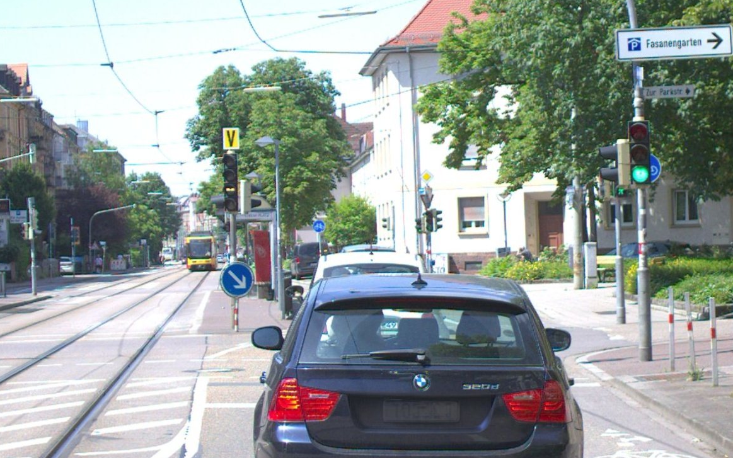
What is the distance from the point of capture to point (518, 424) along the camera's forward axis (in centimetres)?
1059

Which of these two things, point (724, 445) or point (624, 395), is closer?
point (724, 445)

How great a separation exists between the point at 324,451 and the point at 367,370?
0.45m

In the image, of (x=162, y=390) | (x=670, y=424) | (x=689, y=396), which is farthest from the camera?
(x=162, y=390)

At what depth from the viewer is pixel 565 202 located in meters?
77.7

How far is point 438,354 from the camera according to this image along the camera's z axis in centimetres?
1133

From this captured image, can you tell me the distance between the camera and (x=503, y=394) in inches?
413

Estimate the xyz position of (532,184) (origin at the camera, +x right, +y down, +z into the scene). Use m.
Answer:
(5.88, -1.57, 76.37)

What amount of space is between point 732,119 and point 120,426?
31970 mm

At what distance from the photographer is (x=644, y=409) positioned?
2106cm

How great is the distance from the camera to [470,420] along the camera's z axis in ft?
34.6

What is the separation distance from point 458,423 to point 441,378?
27cm

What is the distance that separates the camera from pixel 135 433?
18.2 metres

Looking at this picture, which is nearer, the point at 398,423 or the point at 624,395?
the point at 398,423

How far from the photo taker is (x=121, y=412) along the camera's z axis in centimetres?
2053

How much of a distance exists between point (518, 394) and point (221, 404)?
11.1 meters

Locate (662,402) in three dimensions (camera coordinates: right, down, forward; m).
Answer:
(2.94, 1.72, 21.43)

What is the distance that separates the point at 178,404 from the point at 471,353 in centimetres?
1082

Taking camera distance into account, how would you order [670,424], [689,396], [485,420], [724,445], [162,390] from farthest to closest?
[162,390] → [689,396] → [670,424] → [724,445] → [485,420]

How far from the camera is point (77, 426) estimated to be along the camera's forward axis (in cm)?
1898

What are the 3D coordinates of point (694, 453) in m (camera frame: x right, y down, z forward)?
(2.55, 1.73, 16.73)

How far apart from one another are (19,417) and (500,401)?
34.0 ft
